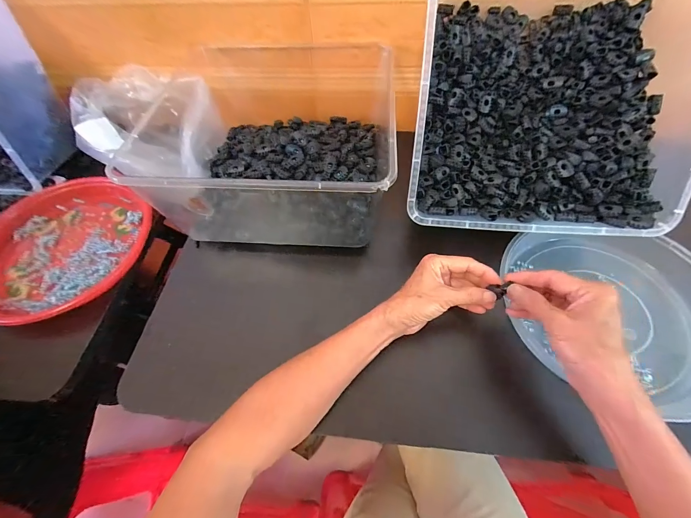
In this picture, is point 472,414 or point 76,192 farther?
point 76,192

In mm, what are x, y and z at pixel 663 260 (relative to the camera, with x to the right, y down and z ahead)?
(391, 2, 372)

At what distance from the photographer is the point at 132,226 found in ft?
1.50

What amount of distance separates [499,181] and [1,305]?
2.131ft

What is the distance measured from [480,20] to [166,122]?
533 mm

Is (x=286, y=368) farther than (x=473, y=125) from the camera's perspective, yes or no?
No

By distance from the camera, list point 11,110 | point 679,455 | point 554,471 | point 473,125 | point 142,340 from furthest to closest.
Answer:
1. point 554,471
2. point 11,110
3. point 473,125
4. point 142,340
5. point 679,455

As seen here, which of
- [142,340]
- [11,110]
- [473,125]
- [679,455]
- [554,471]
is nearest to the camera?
[679,455]

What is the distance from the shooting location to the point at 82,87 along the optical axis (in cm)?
46.6

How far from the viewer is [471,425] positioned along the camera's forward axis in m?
0.36

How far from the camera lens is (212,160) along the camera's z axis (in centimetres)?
47.8

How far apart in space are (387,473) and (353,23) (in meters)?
0.67

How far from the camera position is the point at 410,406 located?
366 mm

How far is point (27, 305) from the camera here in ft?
1.36

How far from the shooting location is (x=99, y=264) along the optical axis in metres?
0.42

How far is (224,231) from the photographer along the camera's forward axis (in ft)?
1.37

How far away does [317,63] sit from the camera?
482 mm

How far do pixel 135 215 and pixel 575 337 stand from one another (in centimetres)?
56.7

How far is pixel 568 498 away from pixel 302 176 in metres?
0.92

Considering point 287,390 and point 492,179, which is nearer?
point 287,390

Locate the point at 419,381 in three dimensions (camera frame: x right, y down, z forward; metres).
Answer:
(0.092, 0.152, 0.373)

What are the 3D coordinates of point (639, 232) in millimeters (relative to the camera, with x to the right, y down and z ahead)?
(338, -31, 348)

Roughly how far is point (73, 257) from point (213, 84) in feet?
1.14
